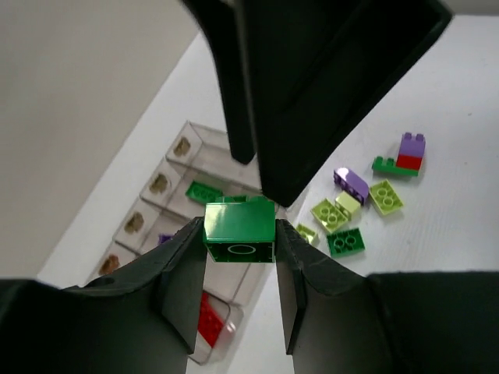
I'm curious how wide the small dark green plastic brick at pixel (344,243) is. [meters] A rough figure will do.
approx. 0.05 meters
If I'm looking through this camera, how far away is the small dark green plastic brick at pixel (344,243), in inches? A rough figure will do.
approx. 17 inches
